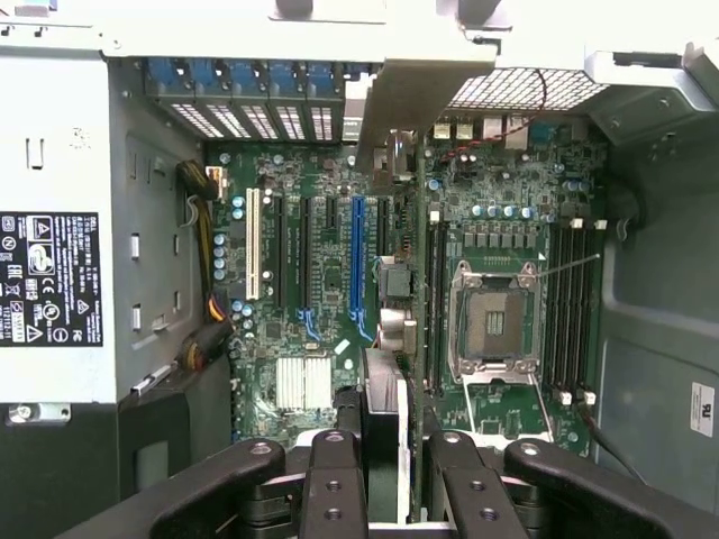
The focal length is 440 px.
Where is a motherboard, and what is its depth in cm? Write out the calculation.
Position in the image: (322, 241)
Edge pixels: (215, 282), (598, 288)
Size in pixels = √((598 − 215)² + (288 − 282)²) = 383 px
Physical size ≈ 31.6 cm
Depth = focal length × physical size ÷ size in pixels = 440 × 31.6 ÷ 383 = 36.3 cm
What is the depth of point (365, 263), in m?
0.356
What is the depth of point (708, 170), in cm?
26.6
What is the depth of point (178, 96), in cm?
24.0
